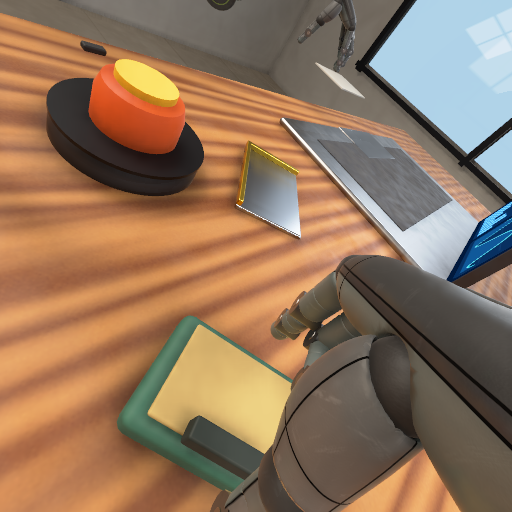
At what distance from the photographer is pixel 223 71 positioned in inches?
118.68

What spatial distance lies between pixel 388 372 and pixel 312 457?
34 millimetres

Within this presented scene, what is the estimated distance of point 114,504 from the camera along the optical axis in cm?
16.7

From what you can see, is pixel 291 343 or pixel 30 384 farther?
pixel 291 343

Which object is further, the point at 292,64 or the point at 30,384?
the point at 292,64

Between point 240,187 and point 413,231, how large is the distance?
1.568ft

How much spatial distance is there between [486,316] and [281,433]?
68 mm

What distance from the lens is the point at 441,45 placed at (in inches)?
104.71

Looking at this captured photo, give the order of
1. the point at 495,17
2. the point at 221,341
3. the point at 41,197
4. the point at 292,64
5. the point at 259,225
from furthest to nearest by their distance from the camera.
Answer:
the point at 292,64
the point at 495,17
the point at 259,225
the point at 41,197
the point at 221,341

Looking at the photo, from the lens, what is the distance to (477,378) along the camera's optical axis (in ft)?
0.189

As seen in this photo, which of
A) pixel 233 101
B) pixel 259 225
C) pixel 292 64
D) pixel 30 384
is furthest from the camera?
pixel 292 64

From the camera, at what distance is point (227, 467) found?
17.4 centimetres

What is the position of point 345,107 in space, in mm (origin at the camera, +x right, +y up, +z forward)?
(1024, 1700, 3342)

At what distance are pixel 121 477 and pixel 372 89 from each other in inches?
147.83

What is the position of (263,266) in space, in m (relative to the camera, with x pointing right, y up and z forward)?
(0.009, -0.013, 0.359)

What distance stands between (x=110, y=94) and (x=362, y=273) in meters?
0.298

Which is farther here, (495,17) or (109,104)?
(495,17)

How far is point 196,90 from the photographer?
567 millimetres

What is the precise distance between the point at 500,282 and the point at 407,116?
2702 millimetres

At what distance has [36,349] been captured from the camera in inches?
7.55

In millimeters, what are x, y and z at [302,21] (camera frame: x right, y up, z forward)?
(545, 2750, 3425)

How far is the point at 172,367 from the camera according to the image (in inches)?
7.96

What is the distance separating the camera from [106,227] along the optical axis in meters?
0.275
